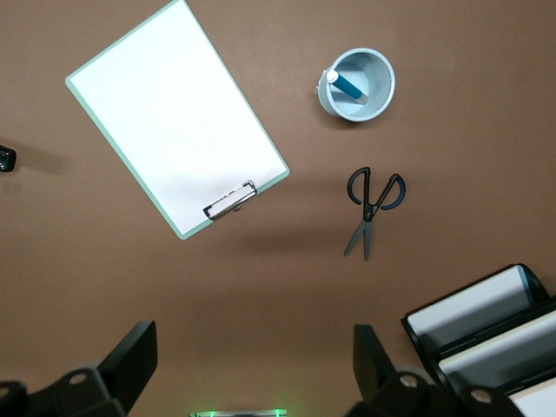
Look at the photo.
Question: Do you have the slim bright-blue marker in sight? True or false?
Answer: true

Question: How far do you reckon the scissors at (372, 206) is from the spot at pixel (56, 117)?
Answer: roughly 0.530 metres

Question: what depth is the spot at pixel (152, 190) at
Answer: roughly 0.557 metres

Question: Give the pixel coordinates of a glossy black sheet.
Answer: no glossy black sheet in this image

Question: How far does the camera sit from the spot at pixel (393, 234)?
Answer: roughly 0.585 metres

